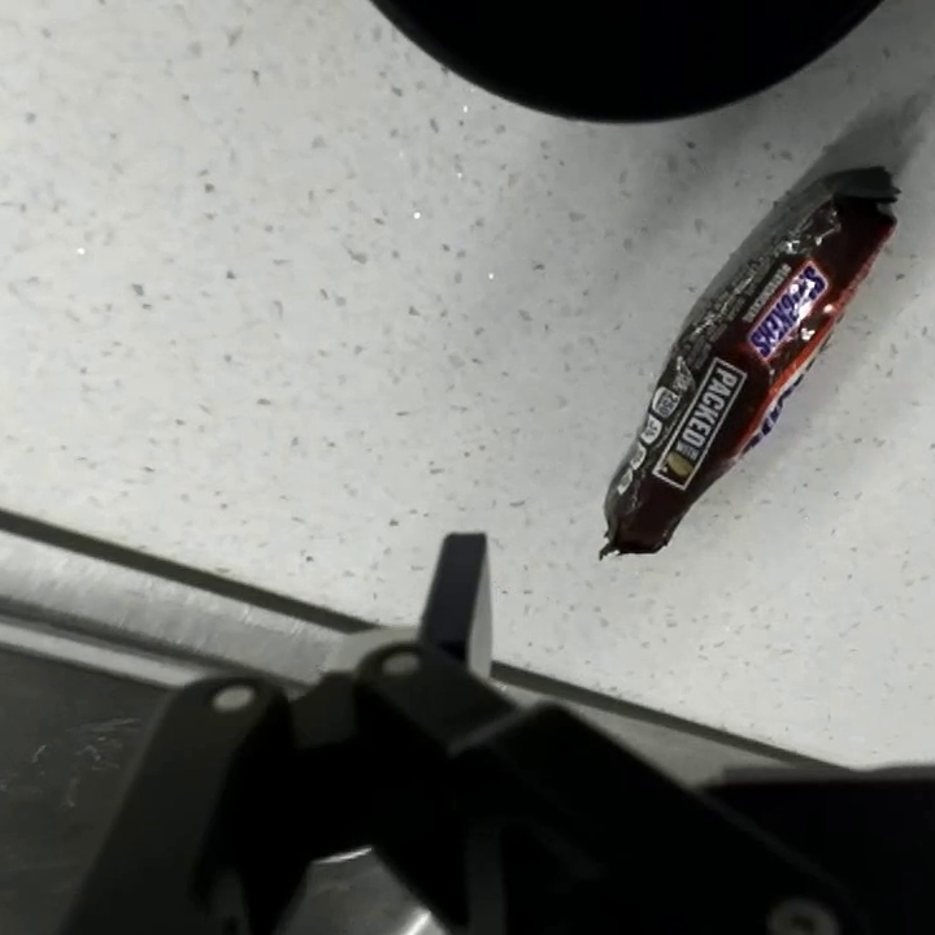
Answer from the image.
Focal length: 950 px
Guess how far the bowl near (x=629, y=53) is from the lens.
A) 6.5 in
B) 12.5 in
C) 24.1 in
A
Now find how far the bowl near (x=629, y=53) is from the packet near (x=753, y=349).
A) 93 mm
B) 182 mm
A
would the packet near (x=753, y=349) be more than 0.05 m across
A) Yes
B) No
B
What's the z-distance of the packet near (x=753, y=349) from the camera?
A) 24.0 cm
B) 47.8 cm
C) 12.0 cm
A
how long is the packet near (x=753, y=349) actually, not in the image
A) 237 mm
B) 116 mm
B
